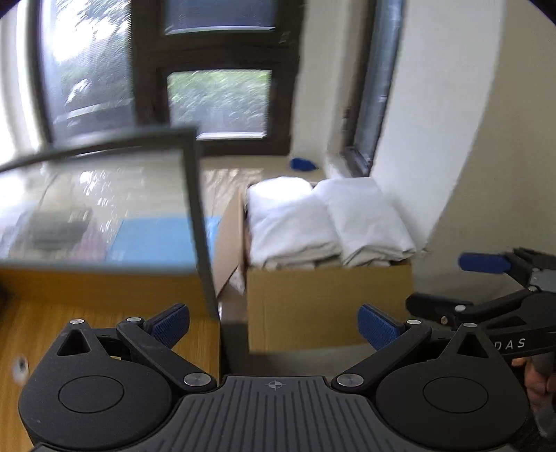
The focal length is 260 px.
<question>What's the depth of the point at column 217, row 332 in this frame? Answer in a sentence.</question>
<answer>Measured from the camera, the point at column 217, row 332 is 471 millimetres away.</answer>
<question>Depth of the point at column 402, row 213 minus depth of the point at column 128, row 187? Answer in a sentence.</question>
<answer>In this image, the point at column 402, row 213 is behind the point at column 128, row 187 by roughly 245 millimetres.</answer>
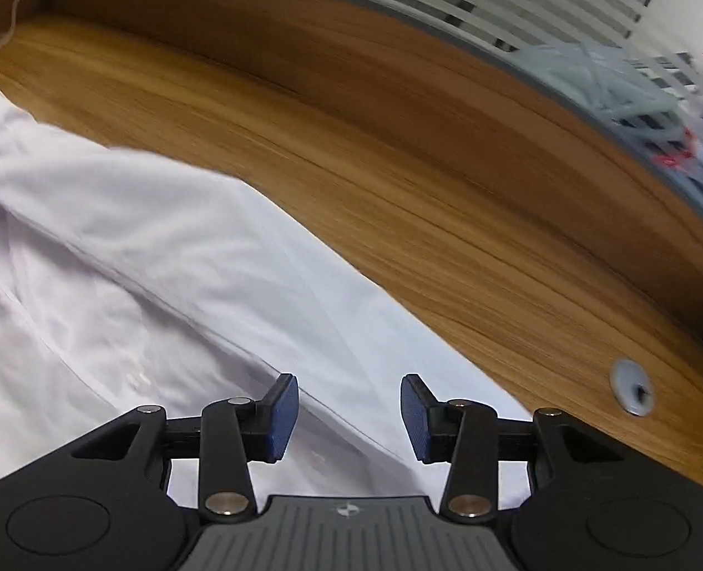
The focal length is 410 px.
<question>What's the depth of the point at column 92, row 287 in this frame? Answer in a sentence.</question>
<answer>Measured from the camera, the point at column 92, row 287 is 219 millimetres away.</answer>
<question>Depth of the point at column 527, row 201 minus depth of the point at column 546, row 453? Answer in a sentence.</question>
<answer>In this image, the point at column 527, row 201 is behind the point at column 546, row 453 by roughly 338 millimetres.</answer>
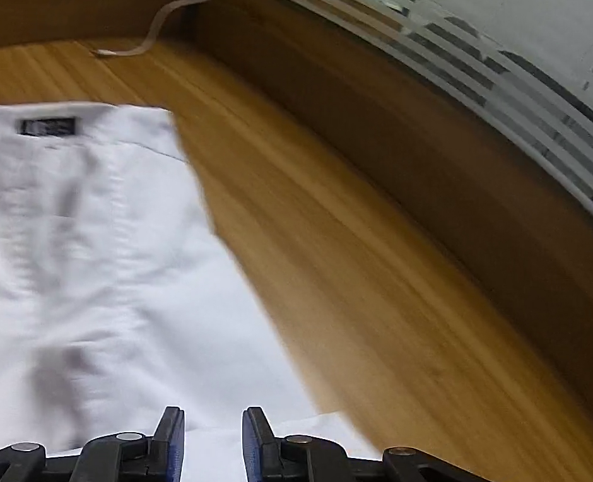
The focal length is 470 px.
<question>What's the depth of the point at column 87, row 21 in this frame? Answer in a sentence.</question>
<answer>Measured from the camera, the point at column 87, row 21 is 548 millimetres away.</answer>
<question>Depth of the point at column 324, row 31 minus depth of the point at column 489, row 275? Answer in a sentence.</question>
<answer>In this image, the point at column 324, row 31 is behind the point at column 489, row 275 by roughly 101 millimetres.</answer>
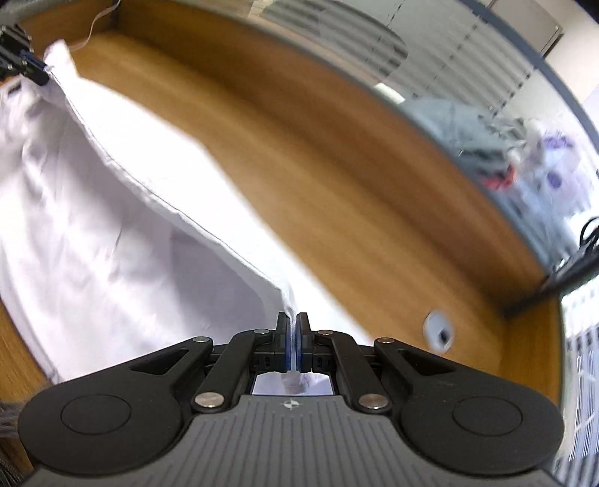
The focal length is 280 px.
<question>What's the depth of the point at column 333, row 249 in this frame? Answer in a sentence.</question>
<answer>Measured from the camera, the point at column 333, row 249 is 335 millimetres away.</answer>
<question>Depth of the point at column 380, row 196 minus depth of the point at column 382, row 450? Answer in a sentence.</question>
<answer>In this image, the point at column 380, row 196 is behind the point at column 382, row 450 by roughly 383 millimetres.</answer>
